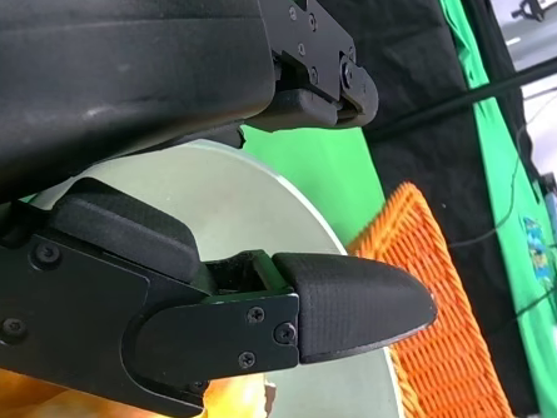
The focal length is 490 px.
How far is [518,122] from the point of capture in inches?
46.04

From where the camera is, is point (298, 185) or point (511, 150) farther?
point (511, 150)

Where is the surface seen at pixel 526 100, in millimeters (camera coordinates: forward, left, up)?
(1647, -841, 367)

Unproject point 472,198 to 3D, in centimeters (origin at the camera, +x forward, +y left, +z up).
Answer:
(85.3, -34.2, 1.8)

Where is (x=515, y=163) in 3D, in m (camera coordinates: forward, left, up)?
(0.933, -0.457, 0.088)

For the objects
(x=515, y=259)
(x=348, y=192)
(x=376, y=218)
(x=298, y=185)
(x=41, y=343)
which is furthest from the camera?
(x=515, y=259)

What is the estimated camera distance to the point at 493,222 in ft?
2.77

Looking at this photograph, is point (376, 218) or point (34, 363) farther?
point (376, 218)

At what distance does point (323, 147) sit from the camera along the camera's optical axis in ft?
1.54

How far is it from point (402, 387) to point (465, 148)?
67.1 cm

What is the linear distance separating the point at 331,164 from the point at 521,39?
3.921ft

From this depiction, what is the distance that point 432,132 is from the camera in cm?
85.2

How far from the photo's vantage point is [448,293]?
0.41 meters

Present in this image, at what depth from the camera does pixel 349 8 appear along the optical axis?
0.84 metres

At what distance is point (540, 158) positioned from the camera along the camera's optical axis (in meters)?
1.70

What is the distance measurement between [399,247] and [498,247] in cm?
52.9

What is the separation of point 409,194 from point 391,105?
0.54 m

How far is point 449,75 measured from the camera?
2.641ft

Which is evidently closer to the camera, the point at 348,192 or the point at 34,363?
the point at 34,363

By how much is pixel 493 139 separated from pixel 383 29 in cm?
27.0

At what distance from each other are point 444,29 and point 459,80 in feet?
0.28

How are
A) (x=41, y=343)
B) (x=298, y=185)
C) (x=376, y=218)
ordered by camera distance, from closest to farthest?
(x=41, y=343) < (x=376, y=218) < (x=298, y=185)

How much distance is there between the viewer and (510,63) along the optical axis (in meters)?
1.16
